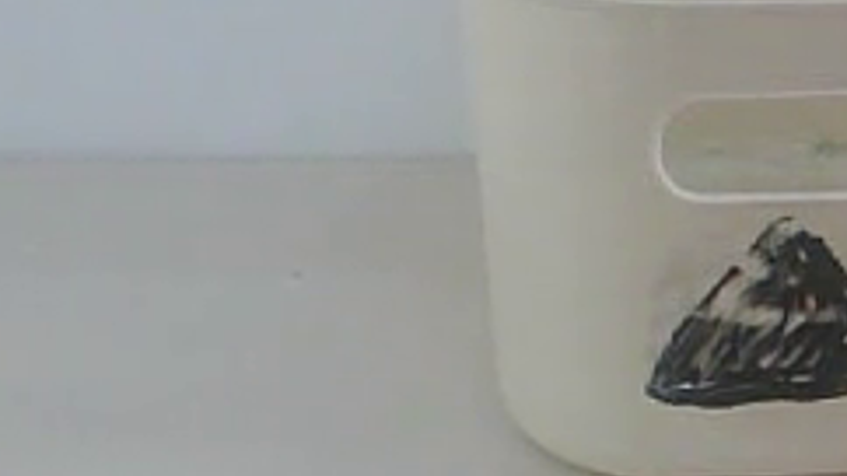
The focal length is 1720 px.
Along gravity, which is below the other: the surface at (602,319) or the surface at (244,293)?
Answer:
the surface at (244,293)
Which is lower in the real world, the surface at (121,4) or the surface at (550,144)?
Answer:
the surface at (121,4)
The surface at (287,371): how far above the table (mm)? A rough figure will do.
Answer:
about 0 millimeters
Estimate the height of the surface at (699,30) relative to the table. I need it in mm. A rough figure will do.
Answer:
about 138 millimeters
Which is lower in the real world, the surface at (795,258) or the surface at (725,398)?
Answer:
the surface at (725,398)
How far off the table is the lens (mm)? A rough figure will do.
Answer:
about 269 millimeters
